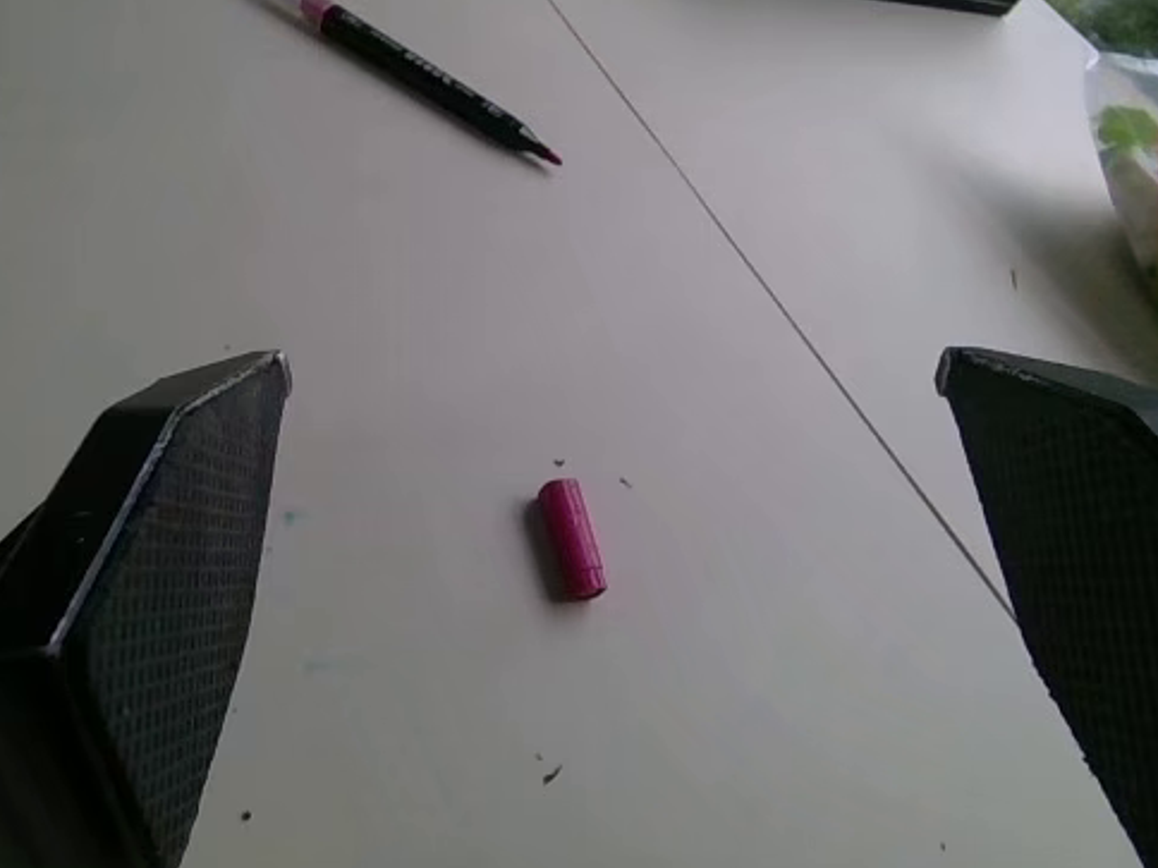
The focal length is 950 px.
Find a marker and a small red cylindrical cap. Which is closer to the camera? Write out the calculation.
Marker: pixel (333, 22), depth ≈ 34.7 cm
Small red cylindrical cap: pixel (568, 524), depth ≈ 24.8 cm
Comparison: 24.8 < 34.7
Closer: small red cylindrical cap
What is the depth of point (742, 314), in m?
0.335
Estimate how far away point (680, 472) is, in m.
0.279
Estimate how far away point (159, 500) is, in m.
0.069
